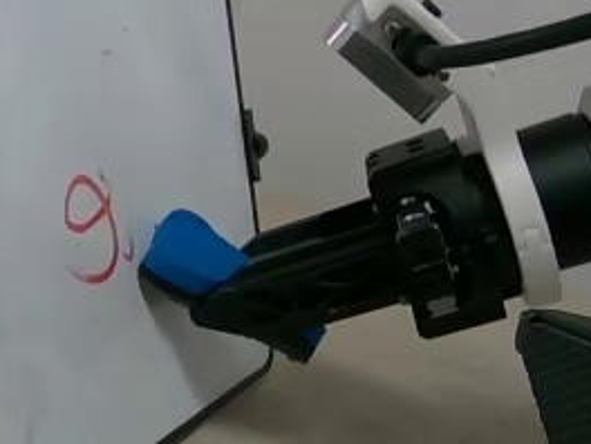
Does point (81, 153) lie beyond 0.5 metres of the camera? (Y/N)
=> N
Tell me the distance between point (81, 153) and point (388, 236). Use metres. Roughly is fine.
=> 0.10 metres
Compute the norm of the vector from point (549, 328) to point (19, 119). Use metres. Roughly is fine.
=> 0.18 metres
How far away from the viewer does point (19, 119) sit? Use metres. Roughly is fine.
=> 0.24 metres
